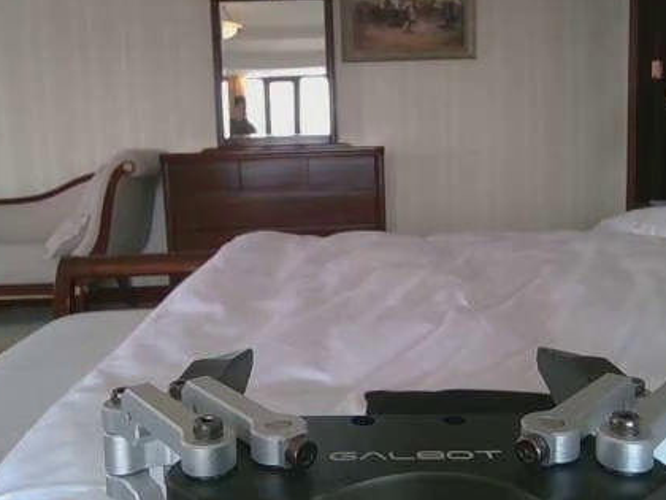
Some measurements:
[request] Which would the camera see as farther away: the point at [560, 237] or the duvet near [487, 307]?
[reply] point at [560, 237]
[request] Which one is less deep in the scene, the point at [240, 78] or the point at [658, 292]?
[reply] point at [658, 292]
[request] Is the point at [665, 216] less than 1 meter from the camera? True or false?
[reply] false
